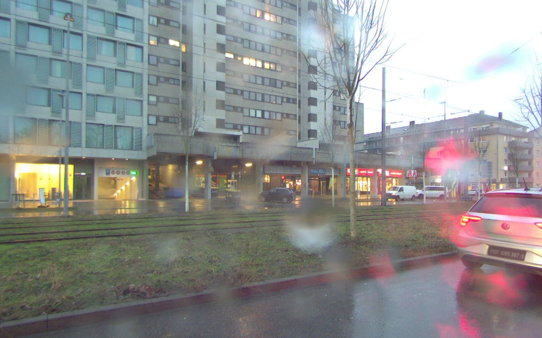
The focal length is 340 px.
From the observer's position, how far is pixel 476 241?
5.50 meters

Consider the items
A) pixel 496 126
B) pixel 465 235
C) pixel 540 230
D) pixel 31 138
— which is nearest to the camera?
pixel 540 230

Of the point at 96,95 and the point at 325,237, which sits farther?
the point at 96,95

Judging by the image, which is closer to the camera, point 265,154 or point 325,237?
point 325,237

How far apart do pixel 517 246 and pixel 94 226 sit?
32.1ft

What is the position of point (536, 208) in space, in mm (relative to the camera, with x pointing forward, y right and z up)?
(5038, 3821, -545)

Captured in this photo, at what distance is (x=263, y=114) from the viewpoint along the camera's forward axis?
58.4m

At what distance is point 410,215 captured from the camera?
14.1 m

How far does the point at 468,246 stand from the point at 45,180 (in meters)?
37.0

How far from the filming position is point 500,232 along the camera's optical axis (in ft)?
17.4

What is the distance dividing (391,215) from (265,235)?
23.7 feet

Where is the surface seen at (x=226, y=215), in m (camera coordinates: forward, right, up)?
(13.29, -1.77, -1.76)

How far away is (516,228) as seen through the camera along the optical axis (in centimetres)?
515

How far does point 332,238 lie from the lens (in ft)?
26.7

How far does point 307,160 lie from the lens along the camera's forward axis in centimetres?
4739

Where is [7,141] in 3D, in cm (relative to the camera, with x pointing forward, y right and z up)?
(2902, -2345, 232)

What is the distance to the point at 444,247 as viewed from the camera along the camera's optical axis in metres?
7.00

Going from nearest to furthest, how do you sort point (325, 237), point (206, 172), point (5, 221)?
point (325, 237)
point (5, 221)
point (206, 172)

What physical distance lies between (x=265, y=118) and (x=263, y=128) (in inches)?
64.1

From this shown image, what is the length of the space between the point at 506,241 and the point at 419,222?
6.86m

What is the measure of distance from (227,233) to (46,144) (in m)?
30.2

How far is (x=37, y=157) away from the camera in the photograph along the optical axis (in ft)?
105

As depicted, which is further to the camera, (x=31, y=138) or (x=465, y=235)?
(x=31, y=138)
